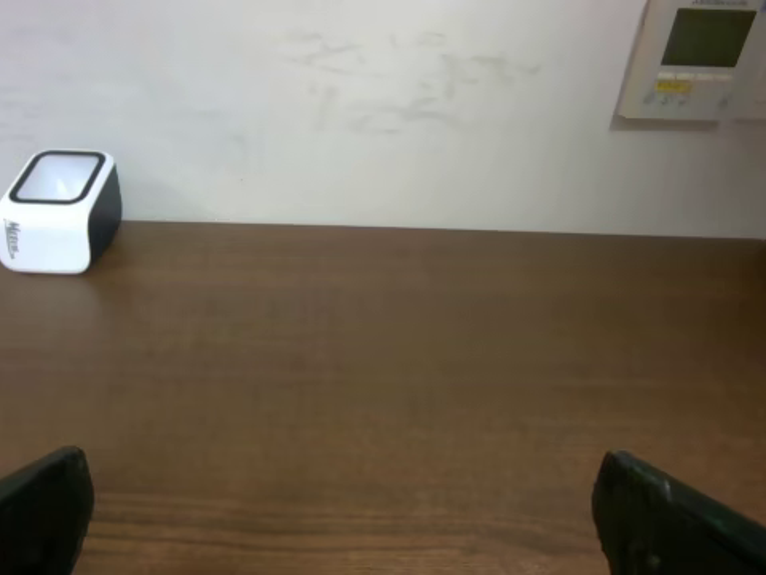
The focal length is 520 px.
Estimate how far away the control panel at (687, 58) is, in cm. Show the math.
True size ≈ 14.1 cm
Opposite edges: (632, 57), (765, 61)
Size in the image = √((765 - 632)² + (61 - 57)²) = 133 px
Depth = focal length · true size / size in the image = 520 · 14.1 / 133 = 55.1 cm
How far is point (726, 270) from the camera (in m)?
0.574
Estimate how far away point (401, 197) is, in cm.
61.7
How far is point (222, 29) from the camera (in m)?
0.521
